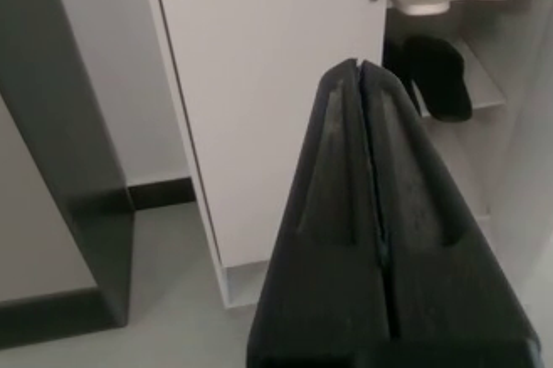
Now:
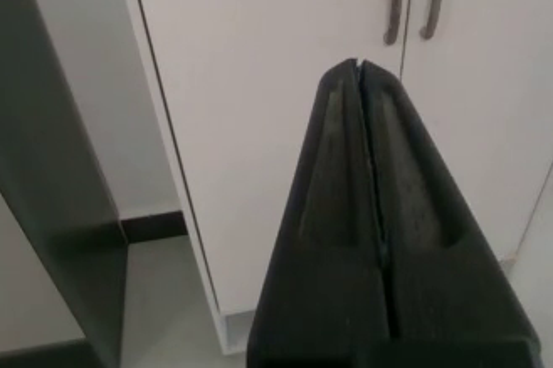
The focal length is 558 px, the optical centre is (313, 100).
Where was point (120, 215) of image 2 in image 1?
[127, 182]
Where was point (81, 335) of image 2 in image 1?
[94, 284]
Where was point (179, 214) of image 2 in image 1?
[185, 179]
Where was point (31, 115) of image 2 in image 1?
[48, 74]
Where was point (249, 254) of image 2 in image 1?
[249, 206]
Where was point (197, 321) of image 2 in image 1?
[200, 280]
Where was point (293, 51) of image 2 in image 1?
[287, 6]
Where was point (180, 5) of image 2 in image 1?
out of view
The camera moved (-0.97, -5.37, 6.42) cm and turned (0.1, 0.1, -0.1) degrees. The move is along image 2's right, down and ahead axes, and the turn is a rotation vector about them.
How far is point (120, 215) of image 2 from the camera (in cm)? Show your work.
Same point in image 1: (127, 182)
Lens distortion: small
Corrected for the turn = (127, 182) rotated by (-0.1, -0.1, 0.1) degrees = (126, 183)
Parallax in y = 183 − 215 = -32 px
Pixels from centre = 183 − 100 = 83 px
Depth = (focal length × move down − pixels from centre × move ahead) ÷ parallax = (558 × (-5.37) − 83 × 6.42) ÷ (-32) = (-2996.46 − 532.86) ÷ (-32) = -3529.32 ÷ (-32) = 110.3 cm
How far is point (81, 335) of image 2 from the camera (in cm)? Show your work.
Same point in image 1: (94, 284)
Lens distortion: small
Corrected for the turn = (94, 284) rotated by (-0.1, -0.1, 0.1) degrees = (92, 285)
Parallax in y = 285 − 335 = -50 px
Pixels from centre = 285 − 100 = 185 px
Depth = (focal length × move down − pixels from centre × move ahead) ÷ parallax = (558 × (-5.37) − 185 × 6.42) ÷ (-50) = (-2996.46 − 1187.7) ÷ (-50) = -4184.16 ÷ (-50) = 83.7 cm
